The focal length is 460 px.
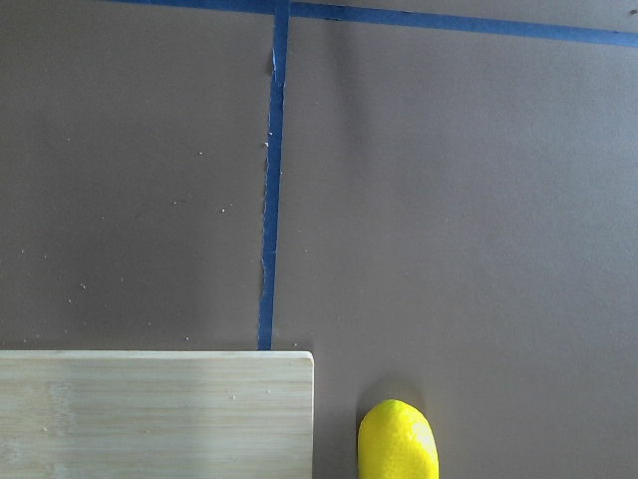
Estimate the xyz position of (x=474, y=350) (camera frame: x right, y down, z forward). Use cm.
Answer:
(11.6, 8.5, 34.5)

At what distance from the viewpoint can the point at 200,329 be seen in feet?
1.085

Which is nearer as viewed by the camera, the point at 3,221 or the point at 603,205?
the point at 3,221

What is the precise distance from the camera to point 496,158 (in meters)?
0.339

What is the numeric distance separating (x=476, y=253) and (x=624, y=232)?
0.384 feet

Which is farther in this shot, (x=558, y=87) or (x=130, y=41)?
(x=558, y=87)

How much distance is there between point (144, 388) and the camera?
317mm

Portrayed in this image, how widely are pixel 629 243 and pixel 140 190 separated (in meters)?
0.366

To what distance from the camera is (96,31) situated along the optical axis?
0.316 metres

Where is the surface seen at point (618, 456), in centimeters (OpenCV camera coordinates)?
(23.3, 17.0, 35.6)

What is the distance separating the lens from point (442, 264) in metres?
0.340

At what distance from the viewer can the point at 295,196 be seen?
0.331m

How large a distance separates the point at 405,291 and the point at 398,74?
0.158 metres

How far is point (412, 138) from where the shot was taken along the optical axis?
334 millimetres

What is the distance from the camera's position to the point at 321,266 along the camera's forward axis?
1.097 ft

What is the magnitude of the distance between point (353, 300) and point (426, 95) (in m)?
0.158

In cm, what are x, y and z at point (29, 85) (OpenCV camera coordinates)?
(-19.9, -10.5, 31.5)

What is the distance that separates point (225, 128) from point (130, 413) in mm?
209

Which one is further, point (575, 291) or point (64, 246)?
point (575, 291)

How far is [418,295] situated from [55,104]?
29.0 cm

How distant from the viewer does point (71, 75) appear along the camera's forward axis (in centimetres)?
31.6
